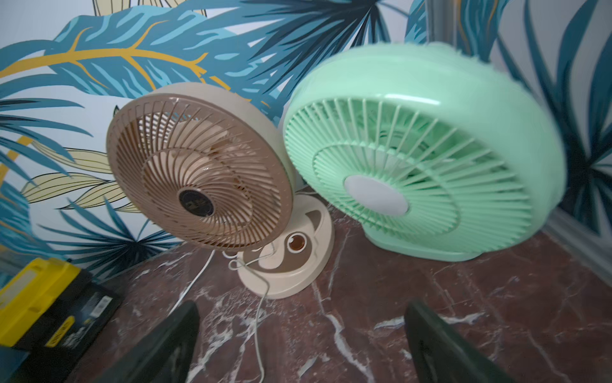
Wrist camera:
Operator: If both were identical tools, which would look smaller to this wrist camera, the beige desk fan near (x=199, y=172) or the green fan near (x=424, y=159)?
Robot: the beige desk fan
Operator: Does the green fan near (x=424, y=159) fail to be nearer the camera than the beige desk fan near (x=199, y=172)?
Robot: no
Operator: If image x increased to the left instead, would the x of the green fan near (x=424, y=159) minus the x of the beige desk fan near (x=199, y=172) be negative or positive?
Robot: negative
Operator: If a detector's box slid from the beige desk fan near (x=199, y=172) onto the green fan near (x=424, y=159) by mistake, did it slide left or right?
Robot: right
